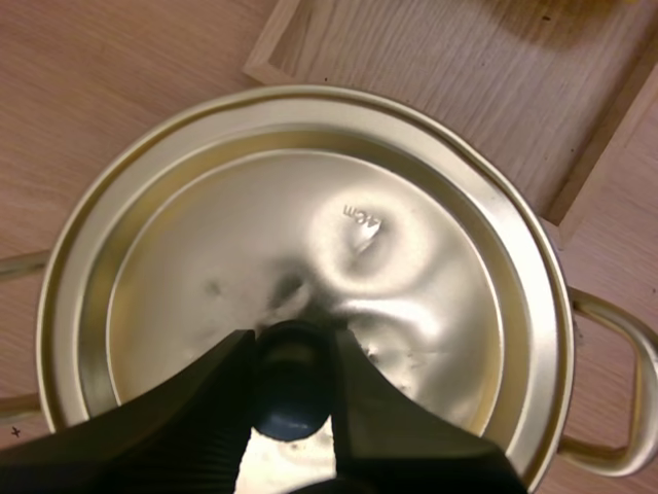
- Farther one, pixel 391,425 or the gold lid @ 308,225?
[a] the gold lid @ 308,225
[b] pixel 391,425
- [a] the gold lid @ 308,225
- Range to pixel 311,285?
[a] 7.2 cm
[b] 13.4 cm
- [b] 13.4 cm
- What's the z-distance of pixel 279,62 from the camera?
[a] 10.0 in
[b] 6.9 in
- [b] 6.9 in
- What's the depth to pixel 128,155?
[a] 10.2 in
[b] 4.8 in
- [b] 4.8 in
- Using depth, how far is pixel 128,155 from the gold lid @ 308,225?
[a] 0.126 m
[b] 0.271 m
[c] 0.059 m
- [c] 0.059 m
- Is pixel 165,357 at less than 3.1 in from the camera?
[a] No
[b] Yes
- [a] No
